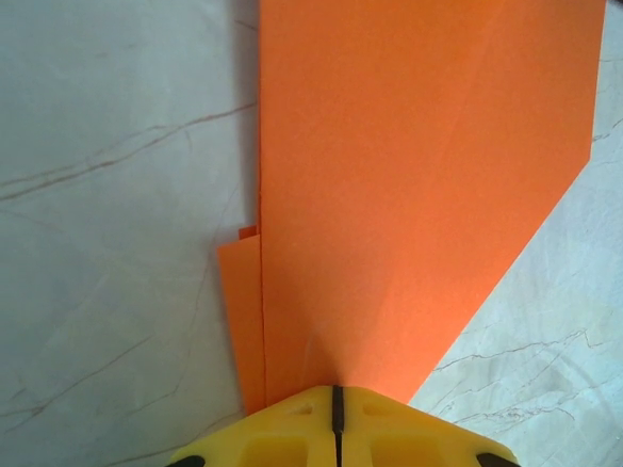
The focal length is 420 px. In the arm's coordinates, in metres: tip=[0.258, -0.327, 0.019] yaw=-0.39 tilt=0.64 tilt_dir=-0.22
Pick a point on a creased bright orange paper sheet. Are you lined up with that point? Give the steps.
Creased bright orange paper sheet: at (427, 117)
Going straight down, the gripper lands at: (331, 403)
Error right in the image: about 0.023 m
Error up in the image: about 0.062 m
Image right, in the arm's axes = (cos(yaw), sin(yaw)) = (cos(-0.39), sin(-0.39)) = (0.925, -0.380)
Image up, in the arm's axes = (-sin(yaw), cos(yaw)) = (0.380, 0.925)
Move = error right * image right + error up * image up = 0.023 * (0.925, -0.380) + 0.062 * (0.380, 0.925) = (0.045, 0.049) m
Goal = tip + move = (0.258, -0.327) + (0.045, 0.049) = (0.303, -0.278) m
Distance to move = sqrt(0.045^2 + 0.049^2) = 0.067 m
Lined up (within 0.02 m)? 0.067 >= 0.02, so no
